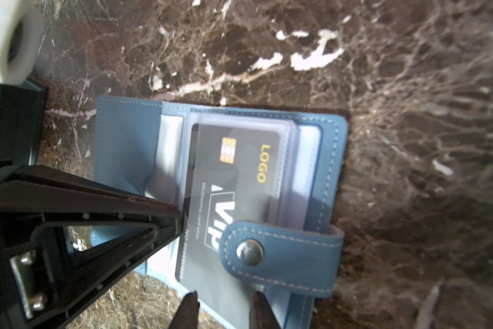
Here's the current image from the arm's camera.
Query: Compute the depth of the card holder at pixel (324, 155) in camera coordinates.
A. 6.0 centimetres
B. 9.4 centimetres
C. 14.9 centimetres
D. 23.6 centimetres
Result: B
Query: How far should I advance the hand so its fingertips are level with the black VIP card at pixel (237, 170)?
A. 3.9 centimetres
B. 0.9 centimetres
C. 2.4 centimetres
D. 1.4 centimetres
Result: A
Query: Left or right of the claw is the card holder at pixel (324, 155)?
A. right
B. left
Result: A
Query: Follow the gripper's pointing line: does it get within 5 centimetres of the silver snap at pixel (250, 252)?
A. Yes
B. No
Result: A
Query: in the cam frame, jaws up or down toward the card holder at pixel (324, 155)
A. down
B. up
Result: B
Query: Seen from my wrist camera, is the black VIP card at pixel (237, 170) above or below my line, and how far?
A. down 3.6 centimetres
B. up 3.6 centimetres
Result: B
